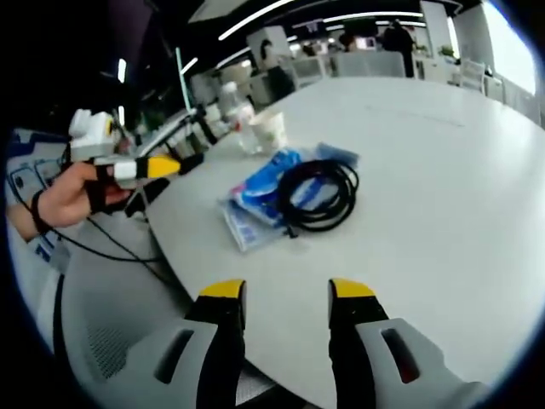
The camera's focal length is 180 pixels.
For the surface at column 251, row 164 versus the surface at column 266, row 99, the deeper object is the surface at column 266, row 99.
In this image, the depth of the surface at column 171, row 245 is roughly 0.274 meters.
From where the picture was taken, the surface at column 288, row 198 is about 0.226 meters away.
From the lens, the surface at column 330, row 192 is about 0.232 meters away.
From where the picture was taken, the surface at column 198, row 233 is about 0.274 meters away.
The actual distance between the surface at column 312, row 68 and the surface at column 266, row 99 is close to 1.873 meters.
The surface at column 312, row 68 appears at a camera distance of 2.012 meters.
